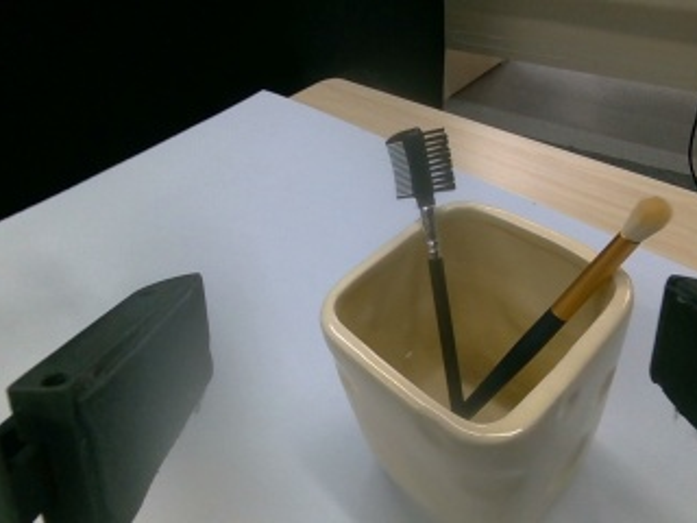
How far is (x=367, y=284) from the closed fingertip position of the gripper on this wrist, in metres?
0.06

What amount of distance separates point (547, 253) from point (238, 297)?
22.8 cm

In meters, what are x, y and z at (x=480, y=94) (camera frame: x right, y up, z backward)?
(0.520, 0.656, -1.817)

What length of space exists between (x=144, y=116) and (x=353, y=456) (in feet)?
2.92

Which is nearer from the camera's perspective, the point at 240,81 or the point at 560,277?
the point at 560,277

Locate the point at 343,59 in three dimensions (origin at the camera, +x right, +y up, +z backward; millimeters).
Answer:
(-10, 481, -1129)

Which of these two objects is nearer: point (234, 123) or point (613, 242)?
point (613, 242)

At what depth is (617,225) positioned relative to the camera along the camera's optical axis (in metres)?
0.33

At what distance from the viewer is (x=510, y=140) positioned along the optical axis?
44.4 centimetres

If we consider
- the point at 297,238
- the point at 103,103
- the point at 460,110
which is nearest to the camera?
the point at 297,238

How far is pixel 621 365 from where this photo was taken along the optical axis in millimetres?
237

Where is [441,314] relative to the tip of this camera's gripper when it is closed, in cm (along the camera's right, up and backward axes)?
(1.9, -1.5, -7.4)

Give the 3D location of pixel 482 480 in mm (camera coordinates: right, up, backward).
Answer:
(39, -64, -134)

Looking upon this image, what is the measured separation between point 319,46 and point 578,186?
0.86 m

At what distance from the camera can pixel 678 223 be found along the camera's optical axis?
12.71 inches

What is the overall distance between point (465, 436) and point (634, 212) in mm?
81

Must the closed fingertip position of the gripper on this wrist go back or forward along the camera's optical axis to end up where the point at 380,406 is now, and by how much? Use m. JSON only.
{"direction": "forward", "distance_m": 0.044}

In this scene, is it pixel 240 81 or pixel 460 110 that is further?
pixel 460 110

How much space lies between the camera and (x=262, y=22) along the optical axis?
0.99m

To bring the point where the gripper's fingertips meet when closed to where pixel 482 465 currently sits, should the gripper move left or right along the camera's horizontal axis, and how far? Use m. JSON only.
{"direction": "right", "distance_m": 0.019}

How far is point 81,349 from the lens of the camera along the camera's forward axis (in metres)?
0.07

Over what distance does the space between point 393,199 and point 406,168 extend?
0.21 metres

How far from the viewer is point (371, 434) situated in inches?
7.68

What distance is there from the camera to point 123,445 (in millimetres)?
68

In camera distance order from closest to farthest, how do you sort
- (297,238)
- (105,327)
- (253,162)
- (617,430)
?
(105,327) < (617,430) < (297,238) < (253,162)

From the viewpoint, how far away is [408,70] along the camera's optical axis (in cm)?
126.5

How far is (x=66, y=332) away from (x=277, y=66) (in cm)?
85.2
